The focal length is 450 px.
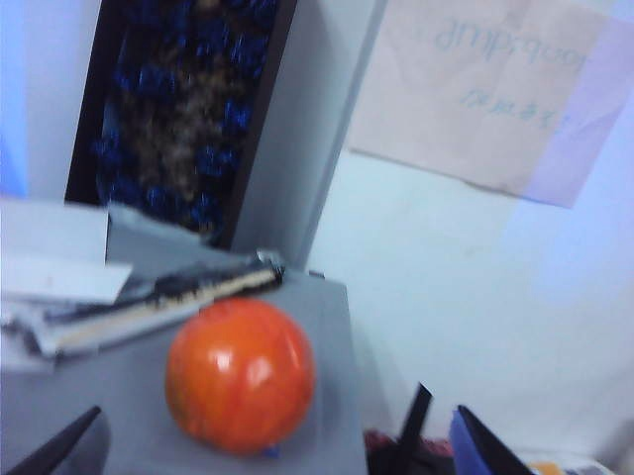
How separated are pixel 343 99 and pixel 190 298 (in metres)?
0.460

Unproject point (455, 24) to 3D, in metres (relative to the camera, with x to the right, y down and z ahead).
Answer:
(0.141, -0.225, 0.481)

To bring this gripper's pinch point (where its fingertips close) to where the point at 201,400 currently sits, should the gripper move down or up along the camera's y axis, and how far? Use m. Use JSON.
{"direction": "down", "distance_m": 0.038}

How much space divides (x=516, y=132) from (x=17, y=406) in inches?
20.50

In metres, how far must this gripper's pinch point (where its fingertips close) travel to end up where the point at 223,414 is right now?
0.124

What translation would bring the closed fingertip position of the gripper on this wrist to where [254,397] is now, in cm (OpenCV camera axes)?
(-2.3, 3.7, 11.1)

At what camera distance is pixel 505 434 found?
2.245 feet

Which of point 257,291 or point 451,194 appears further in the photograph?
point 451,194

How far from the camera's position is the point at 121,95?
59.2 cm

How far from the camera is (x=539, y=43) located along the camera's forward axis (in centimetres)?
48.7

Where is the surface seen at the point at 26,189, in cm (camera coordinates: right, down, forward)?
(-49.2, -7.7, 75.1)

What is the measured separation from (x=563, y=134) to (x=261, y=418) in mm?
481

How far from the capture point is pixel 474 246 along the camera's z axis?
57.4cm

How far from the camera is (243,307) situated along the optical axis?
0.232 m

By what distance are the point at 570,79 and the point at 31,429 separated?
22.38 inches

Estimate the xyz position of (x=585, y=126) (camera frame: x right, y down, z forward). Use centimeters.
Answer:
(30.1, -12.6, 51.9)

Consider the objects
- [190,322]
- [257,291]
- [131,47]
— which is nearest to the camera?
[190,322]

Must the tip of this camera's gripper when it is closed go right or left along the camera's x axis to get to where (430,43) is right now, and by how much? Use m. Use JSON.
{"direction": "right", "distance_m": 0.125}

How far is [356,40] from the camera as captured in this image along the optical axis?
665mm

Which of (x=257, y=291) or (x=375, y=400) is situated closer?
(x=257, y=291)

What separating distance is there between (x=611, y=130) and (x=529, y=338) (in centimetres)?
28.7

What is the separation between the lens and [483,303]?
1.980ft

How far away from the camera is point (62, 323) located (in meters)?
0.280

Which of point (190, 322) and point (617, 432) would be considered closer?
point (190, 322)

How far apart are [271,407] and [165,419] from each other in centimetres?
7.4

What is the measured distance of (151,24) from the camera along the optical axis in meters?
0.582

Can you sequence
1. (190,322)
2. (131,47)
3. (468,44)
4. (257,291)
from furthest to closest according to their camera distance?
(131,47), (468,44), (257,291), (190,322)
